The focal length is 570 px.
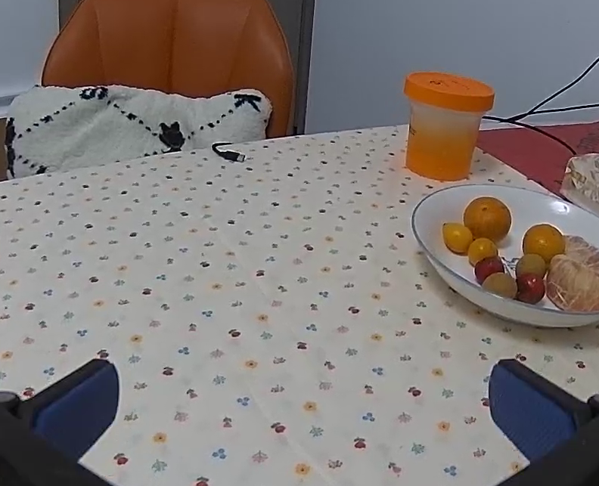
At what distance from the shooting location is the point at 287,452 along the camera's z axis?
0.287 m

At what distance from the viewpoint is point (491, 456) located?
288mm

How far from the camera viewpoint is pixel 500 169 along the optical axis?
647mm

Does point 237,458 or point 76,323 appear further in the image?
point 76,323

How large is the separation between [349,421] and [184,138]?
734 mm

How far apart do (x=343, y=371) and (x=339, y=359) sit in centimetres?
1.1

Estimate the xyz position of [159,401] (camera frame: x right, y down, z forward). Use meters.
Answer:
(-0.081, 0.092, 0.312)

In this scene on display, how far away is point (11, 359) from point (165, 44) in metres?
0.829

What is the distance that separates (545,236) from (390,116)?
1.254 m

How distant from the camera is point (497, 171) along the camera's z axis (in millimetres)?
647

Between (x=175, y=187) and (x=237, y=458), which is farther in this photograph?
(x=175, y=187)

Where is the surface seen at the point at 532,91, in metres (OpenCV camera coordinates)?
(0.523, -0.338, 1.158)

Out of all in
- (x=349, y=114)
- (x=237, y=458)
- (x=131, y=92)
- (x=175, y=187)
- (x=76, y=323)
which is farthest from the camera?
(x=349, y=114)

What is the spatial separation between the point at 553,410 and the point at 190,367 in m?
0.267

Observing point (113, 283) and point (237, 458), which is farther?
point (113, 283)

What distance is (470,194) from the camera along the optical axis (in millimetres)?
507

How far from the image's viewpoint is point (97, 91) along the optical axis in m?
0.895

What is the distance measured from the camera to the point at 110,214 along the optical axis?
500 millimetres

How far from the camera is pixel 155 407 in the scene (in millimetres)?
308

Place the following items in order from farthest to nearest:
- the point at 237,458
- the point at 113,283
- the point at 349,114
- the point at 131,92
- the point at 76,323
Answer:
the point at 349,114, the point at 131,92, the point at 113,283, the point at 76,323, the point at 237,458

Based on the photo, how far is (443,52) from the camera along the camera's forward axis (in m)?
1.383

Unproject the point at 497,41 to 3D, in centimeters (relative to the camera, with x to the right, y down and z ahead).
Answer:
(46.6, -47.3, 121.4)

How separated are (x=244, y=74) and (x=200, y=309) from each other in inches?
27.99
